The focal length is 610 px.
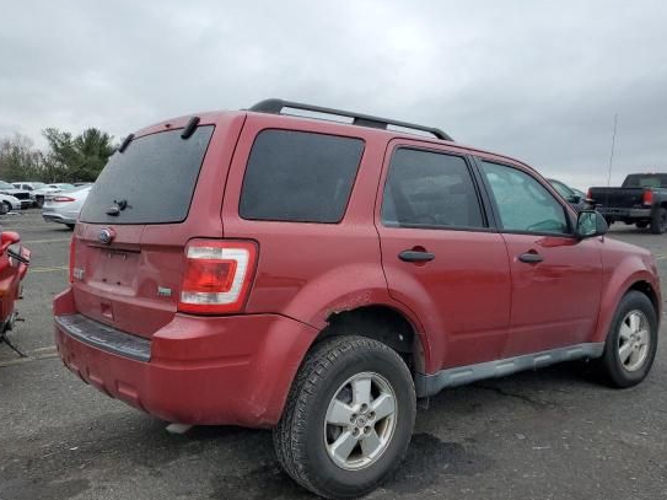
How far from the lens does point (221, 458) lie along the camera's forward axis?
3368mm

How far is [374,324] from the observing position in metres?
3.24

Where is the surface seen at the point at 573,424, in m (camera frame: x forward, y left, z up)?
(3.86, -1.53, -1.12)

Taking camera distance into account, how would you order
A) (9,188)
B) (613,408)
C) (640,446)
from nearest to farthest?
1. (640,446)
2. (613,408)
3. (9,188)

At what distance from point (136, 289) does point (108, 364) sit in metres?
0.37

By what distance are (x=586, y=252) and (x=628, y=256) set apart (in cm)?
61

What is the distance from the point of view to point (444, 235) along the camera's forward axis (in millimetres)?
3355

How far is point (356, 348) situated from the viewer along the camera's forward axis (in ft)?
9.40

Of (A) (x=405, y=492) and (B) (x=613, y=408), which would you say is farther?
(B) (x=613, y=408)

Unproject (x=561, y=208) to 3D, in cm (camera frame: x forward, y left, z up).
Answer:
(425, -160, 29)

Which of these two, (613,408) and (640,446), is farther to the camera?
(613,408)

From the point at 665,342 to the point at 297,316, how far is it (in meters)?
4.98

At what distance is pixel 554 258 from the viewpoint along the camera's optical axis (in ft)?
13.0

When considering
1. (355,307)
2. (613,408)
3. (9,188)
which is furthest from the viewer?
(9,188)

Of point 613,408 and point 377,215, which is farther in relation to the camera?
point 613,408

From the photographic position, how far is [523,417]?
13.1 ft

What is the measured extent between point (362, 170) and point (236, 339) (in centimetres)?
112

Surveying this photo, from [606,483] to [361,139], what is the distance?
85.0 inches

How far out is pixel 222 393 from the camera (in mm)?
2576

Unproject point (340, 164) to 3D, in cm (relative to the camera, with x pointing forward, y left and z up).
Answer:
(308, -4, 43)

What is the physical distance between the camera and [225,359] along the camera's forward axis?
8.39 ft

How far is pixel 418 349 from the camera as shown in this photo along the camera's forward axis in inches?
128

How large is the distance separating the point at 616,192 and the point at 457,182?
16.4m
